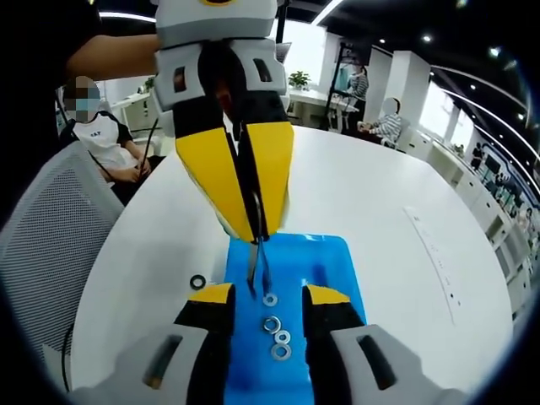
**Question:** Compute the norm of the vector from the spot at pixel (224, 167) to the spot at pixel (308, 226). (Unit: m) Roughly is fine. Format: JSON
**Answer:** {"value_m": 0.22}

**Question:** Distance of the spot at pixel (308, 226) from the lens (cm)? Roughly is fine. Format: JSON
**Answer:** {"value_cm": 26}

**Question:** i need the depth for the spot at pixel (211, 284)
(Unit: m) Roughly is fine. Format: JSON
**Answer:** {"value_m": 0.18}

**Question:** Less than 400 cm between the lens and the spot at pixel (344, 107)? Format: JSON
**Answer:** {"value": true}

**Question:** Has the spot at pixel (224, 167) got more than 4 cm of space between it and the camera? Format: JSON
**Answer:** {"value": true}

